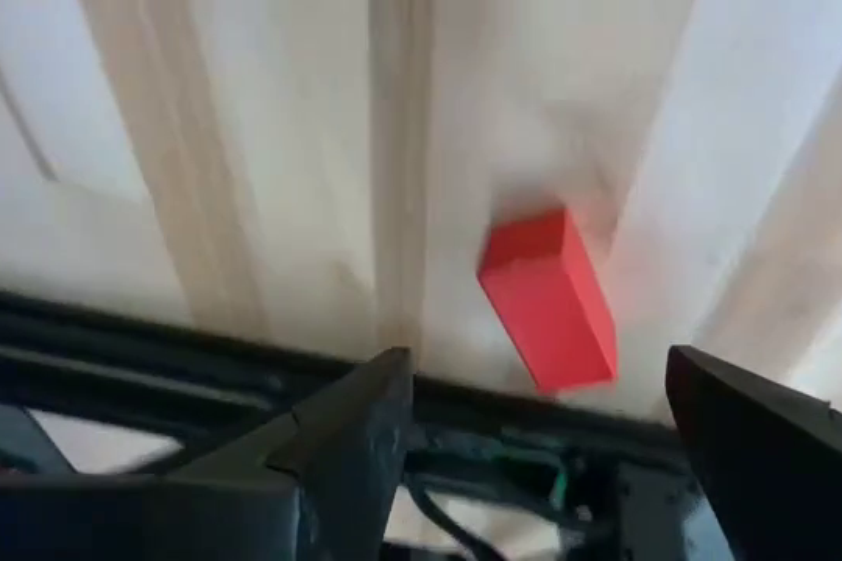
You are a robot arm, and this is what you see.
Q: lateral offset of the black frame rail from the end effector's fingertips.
6.5 in left or so.
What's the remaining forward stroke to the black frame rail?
That'd be 4.5 in.
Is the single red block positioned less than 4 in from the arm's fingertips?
Yep.
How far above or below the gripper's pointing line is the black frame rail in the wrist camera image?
Jog 2.8 in down.
